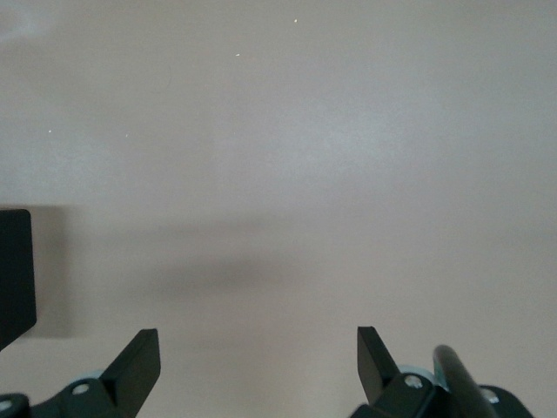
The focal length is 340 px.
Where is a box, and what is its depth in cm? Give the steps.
Position in the image: (15, 271)
Endpoints: (18, 209), (18, 337)
Span in the image = 337 − 209 = 128 px
True span ≈ 22.1 cm
Depth = focal length × true span ÷ span in the image = 340 × 22.1 ÷ 128 = 58.7 cm
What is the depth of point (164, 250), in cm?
61.7
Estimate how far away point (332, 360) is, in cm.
63.3
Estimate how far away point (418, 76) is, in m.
0.574
